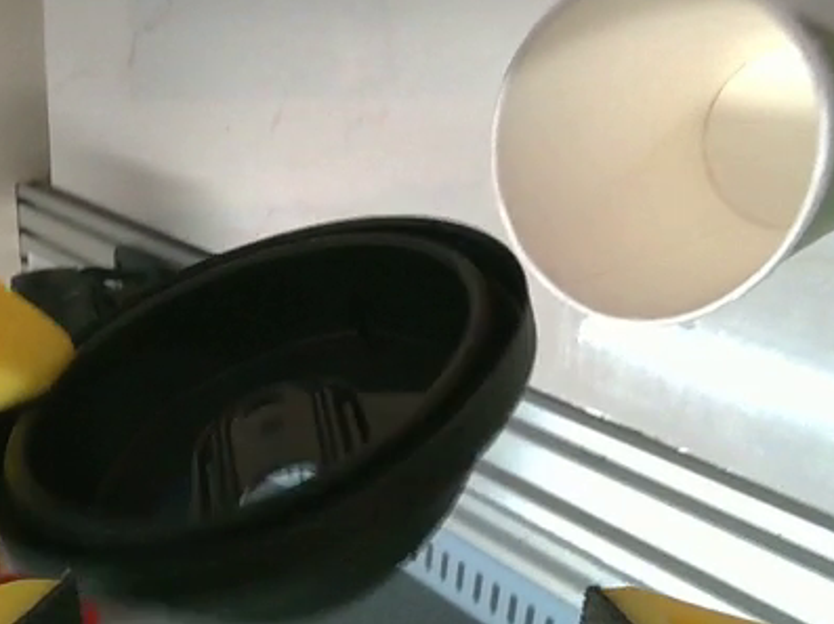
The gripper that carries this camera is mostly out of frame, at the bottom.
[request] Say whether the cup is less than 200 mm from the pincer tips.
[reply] Nope.
